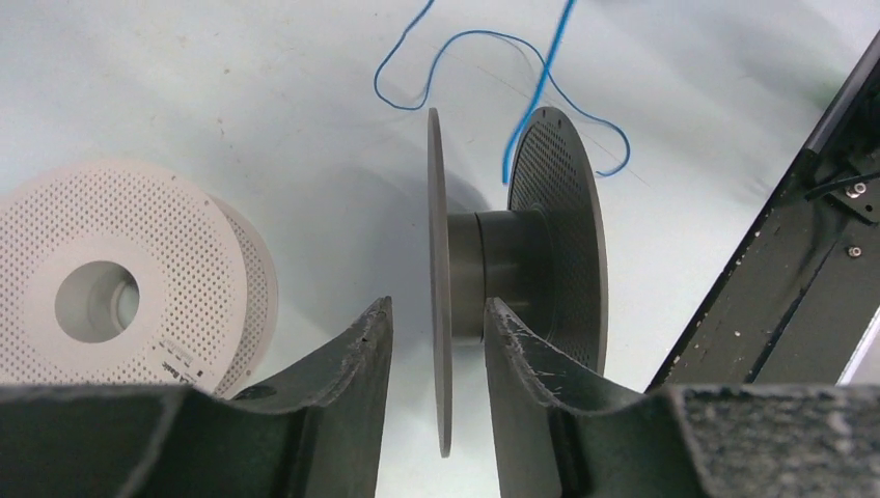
Compared with the fingertips, the white spool located at column 114, row 228 sits off to the side by 22.3 cm to the left.
Judging by eye, the white spool located at column 114, row 228 is 30.2 cm from the camera.
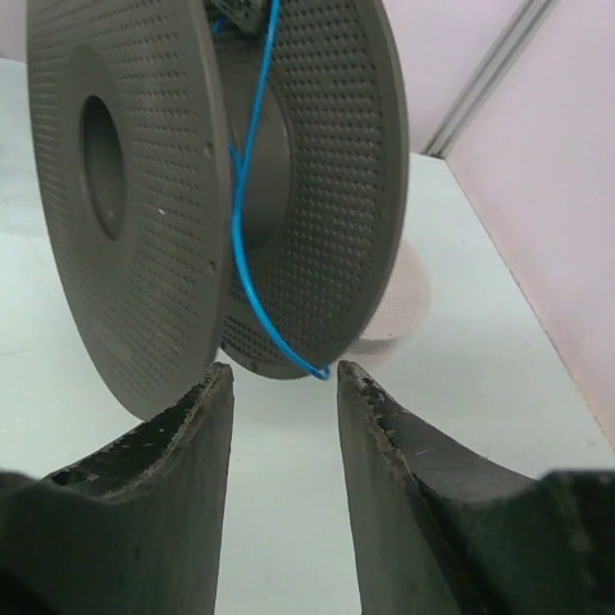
Compared with the fingertips, the grey spool located at column 320, row 256 sits off to the side by 1.3 cm to the right.
Judging by eye, the thin flange located at column 124, row 86 is 17.4 cm from the camera.
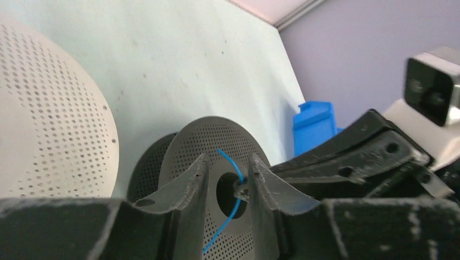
Compared with the fingertips, the grey spool located at column 213, row 132 sits off to the side by 2.0 cm to the left.
Judging by eye, the grey spool located at column 213, row 132 is 28.3 cm from the camera.
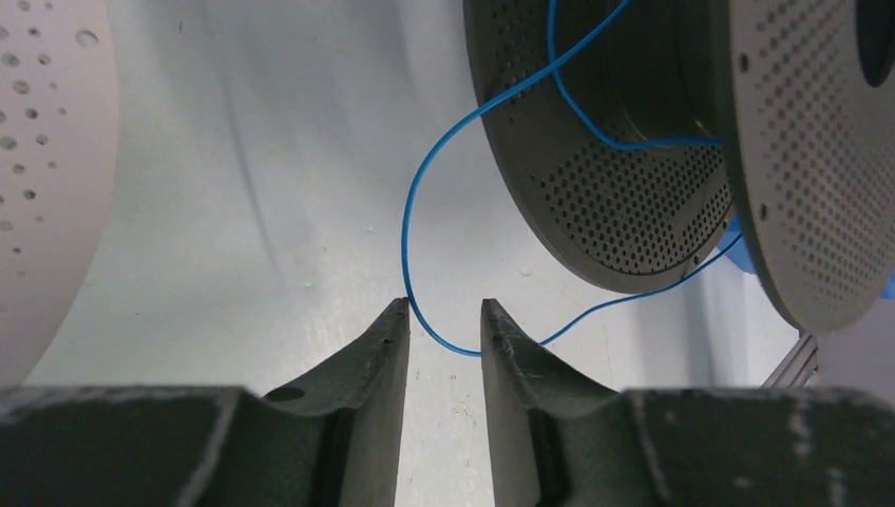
Compared with the fingertips, the white perforated spool located at column 57, row 58 sits off to the side by 7.2 cm to the left.
Judging by eye, the white perforated spool located at column 57, row 58 is 8.4 cm from the camera.
